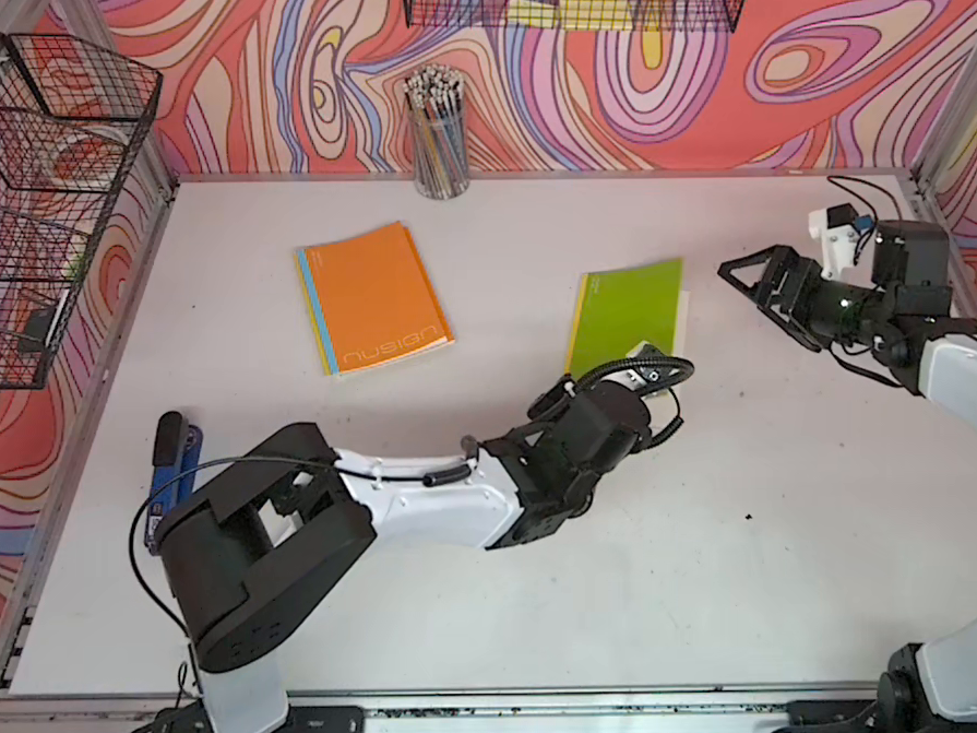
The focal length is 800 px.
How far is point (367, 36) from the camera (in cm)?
107.5
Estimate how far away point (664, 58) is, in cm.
111.7
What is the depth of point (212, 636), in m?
0.451
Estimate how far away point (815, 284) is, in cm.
81.9
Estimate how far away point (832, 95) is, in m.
1.157
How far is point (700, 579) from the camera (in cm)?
85.9
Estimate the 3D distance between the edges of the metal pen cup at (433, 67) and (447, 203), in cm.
20.2
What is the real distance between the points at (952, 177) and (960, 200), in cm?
3.9
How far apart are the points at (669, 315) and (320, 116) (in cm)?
58.8
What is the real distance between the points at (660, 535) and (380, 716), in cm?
33.9
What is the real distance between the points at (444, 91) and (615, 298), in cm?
36.0
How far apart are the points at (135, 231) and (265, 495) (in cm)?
83.4
